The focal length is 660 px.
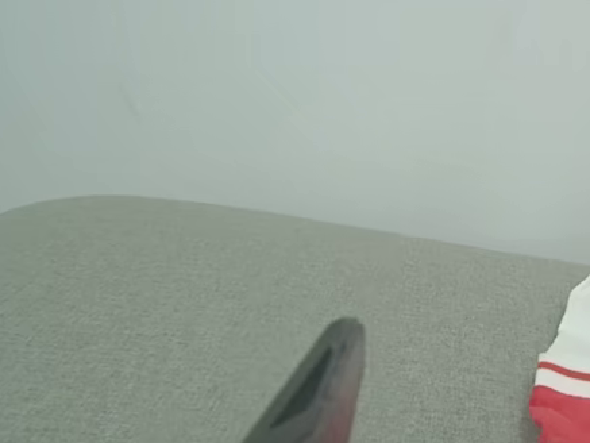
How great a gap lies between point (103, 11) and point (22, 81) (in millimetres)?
108

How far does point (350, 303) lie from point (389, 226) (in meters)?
0.282

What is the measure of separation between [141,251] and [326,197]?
24.8cm

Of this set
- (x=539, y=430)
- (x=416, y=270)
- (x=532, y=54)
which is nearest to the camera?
(x=539, y=430)

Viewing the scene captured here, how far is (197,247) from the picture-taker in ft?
1.440

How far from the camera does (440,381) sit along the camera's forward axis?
30.3 cm

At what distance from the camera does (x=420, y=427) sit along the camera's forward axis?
0.274m

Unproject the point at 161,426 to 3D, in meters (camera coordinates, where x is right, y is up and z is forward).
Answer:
(-0.053, -0.084, 0.287)

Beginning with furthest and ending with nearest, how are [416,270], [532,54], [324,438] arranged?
[532,54] → [416,270] → [324,438]

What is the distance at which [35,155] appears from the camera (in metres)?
0.716

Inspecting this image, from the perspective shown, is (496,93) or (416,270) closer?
(416,270)

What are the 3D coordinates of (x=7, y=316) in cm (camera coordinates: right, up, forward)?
(-14.0, -4.9, 37.6)

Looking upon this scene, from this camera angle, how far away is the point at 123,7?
63.6 cm

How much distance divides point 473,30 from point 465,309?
29.4cm

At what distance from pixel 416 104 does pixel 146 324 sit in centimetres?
33.4

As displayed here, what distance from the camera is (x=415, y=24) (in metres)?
0.569

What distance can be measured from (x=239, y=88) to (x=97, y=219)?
202mm

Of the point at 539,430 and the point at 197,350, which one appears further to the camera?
the point at 197,350

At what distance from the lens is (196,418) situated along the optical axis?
289 mm

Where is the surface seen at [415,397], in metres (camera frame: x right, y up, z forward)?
(0.053, -0.080, 0.292)

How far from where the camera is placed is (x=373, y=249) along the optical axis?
1.443 feet

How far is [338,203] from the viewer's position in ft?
2.128

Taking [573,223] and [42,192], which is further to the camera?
[42,192]
